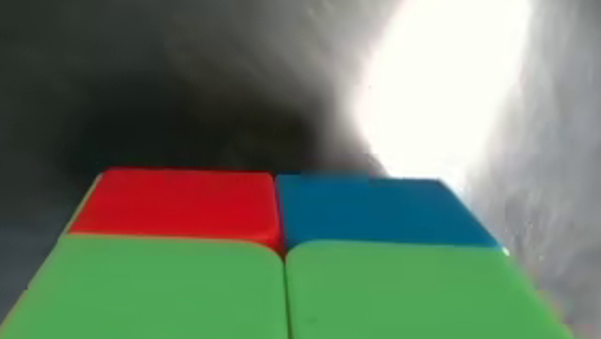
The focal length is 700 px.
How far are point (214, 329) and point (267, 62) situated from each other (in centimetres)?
8.4

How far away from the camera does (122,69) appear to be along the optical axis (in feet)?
0.461

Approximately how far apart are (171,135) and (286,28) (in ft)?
0.107

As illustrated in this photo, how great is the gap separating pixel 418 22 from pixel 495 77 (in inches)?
0.80

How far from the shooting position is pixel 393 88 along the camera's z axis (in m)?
0.149

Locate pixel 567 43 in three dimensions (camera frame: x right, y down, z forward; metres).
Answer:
(0.055, -0.026, 0.150)

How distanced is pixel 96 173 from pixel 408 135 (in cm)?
6.7

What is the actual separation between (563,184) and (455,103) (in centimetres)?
3.1

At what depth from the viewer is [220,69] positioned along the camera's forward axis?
14.3 cm

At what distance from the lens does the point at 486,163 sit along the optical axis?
155 mm

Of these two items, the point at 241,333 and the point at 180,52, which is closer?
the point at 241,333

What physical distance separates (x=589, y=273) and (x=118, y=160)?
107mm

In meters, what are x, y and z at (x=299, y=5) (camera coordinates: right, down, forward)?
(-0.001, -0.034, 0.142)

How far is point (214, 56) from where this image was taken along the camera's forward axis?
142 millimetres

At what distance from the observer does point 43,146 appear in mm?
142

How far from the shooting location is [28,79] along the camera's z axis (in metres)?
0.139

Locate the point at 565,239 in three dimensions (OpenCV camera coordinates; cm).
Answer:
(5.8, 1.5, 16.1)

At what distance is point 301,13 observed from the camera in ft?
0.467

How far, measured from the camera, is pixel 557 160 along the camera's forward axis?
0.157 m
